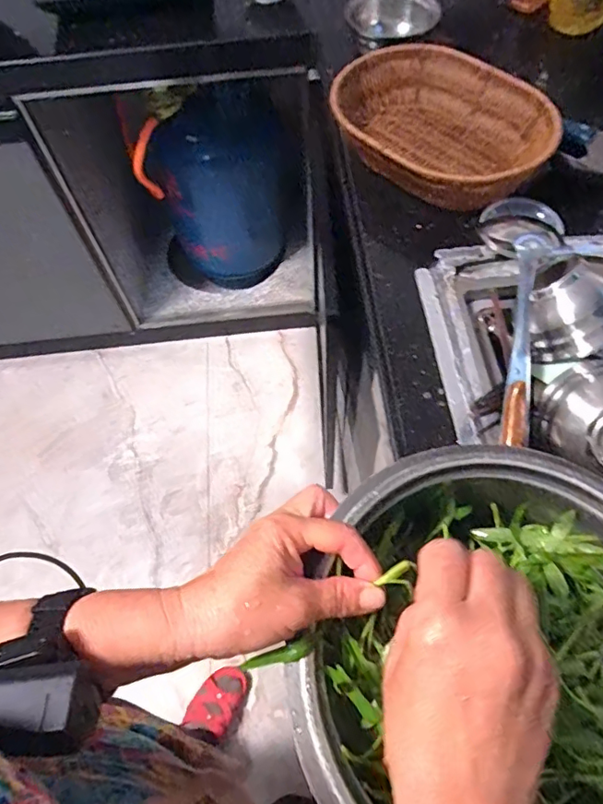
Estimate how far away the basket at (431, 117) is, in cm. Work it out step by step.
Endpoints: (338, 73), (537, 173)
Actual size: about 26.9 cm
Size in the image = sqrt((537 - 338)^2 + (173 - 73)^2) = 223 px
Focal length: about 520 px
Distance = focal length * actual size / size in the image = 520 * 26.9 / 223 = 62.7 cm
